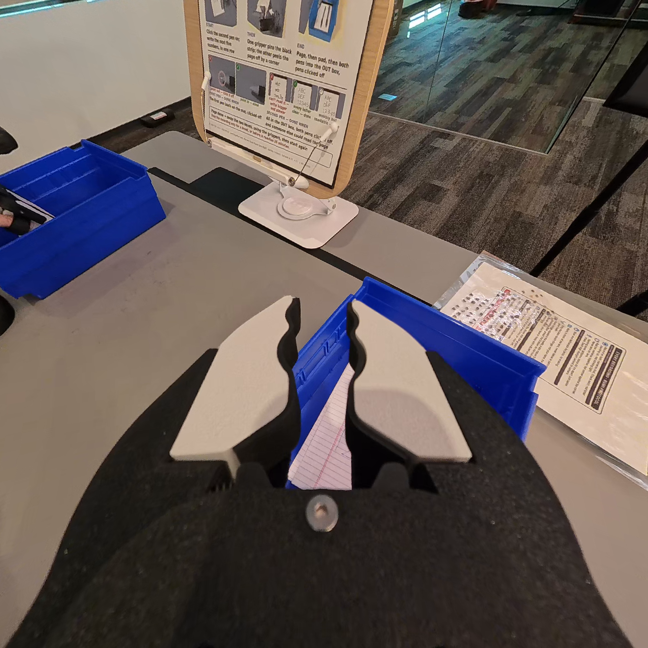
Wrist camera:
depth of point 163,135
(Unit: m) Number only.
0.780

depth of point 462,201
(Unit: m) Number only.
1.765

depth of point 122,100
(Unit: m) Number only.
2.371

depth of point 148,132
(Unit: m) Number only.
2.458

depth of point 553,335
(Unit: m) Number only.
0.407

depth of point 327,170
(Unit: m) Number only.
0.371

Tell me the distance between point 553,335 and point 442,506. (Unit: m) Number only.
0.481

